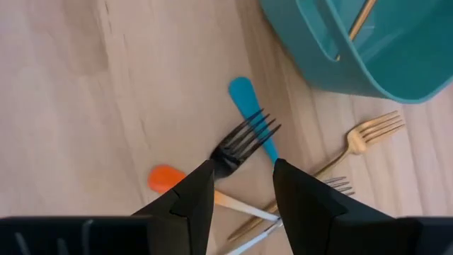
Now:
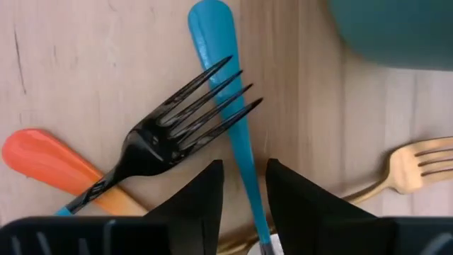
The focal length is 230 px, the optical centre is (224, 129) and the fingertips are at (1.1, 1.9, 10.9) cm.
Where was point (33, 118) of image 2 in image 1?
[157, 160]
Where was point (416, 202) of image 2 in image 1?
[367, 158]
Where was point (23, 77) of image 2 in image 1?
[147, 140]
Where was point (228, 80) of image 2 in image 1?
[258, 119]
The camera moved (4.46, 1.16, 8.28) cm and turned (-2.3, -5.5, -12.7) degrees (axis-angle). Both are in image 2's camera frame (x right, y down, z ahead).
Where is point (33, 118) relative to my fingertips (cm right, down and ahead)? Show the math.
In image 1: (157, 160)
Lens distortion: small
With the camera's turn undone = (157, 160) rotated by (2.3, 5.5, 12.7) degrees = (176, 137)
Parallax in x = 176 - 33 = 143 px
Pixels from centre = 176 - 224 = -48 px
Depth = (focal length * move right - pixels from centre * move ahead) / parallax = (230 * 4.46 - (-48) * 8.28) / 143 = (1025.8 - (-397.44)) / 143 = 1423.24 / 143 = 10.0 cm
Right of the camera = (x - centre x) * depth / focal length = (33 - 224) * 10.0 / 230 = -8.3 cm
Down from the camera = (y - centre y) * depth / focal length = (118 - 129) * 10.0 / 230 = -0.5 cm
From the fingertips = (right, down, depth) - fingertips = (-8.3, -0.5, 10.0) - (1.1, 1.9, 10.9) = (-9.4, -2.4, -0.9) cm
Is that point where the fingertips would close? no
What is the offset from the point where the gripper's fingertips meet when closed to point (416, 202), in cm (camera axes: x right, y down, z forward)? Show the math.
In image 1: (367, 158)
Lens distortion: small
With the camera's turn undone = (367, 158) rotated by (2.3, 5.5, 12.7) degrees = (389, 185)
Parallax in x = 389 - 416 = -27 px
Pixels from centre = 389 - 224 = 165 px
Depth = (focal length * move right - pixels from centre * move ahead) / parallax = (230 * 4.46 - 165 * 8.28) / (-27) = (1025.8 - 1366.2) / (-27) = -340.4 / (-27) = 12.6 cm
Right of the camera = (x - centre x) * depth / focal length = (416 - 224) * 12.6 / 230 = 10.5 cm
Down from the camera = (y - centre y) * depth / focal length = (202 - 129) * 12.6 / 230 = 4.0 cm
From the fingertips = (right, down, depth) - fingertips = (10.5, 4.0, 12.6) - (1.1, 1.9, 10.9) = (9.4, 2.1, 1.7) cm
Is that point where the fingertips would close? no
